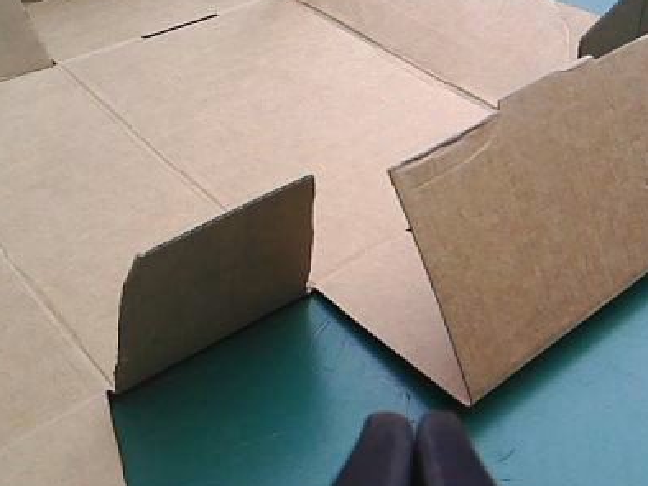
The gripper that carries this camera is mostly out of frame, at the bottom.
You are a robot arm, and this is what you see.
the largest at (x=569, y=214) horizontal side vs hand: Right
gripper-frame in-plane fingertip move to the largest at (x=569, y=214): Right by 0.068 metres / down by 0.030 metres
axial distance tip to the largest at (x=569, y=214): 0.220 metres
